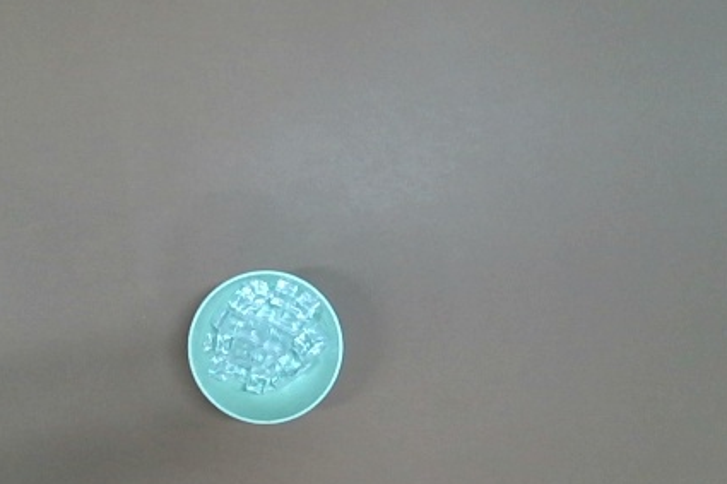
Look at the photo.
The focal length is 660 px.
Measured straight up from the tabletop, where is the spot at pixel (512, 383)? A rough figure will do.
Roughly 0 mm
